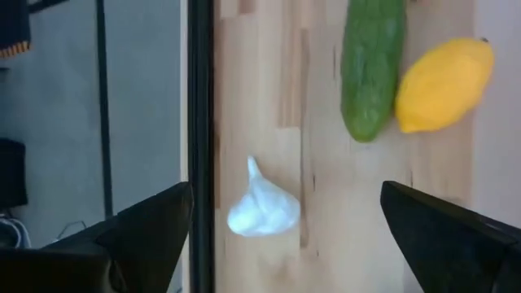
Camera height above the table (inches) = 9.4
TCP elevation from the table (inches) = 5.3
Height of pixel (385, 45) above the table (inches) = 1.5
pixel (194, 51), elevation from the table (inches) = 0.6
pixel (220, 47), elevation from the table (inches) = 0.0
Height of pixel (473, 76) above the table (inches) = 1.7
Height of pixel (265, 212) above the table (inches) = 1.9
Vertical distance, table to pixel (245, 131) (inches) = 0.0
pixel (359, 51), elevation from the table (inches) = 1.4
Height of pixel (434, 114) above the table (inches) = 1.4
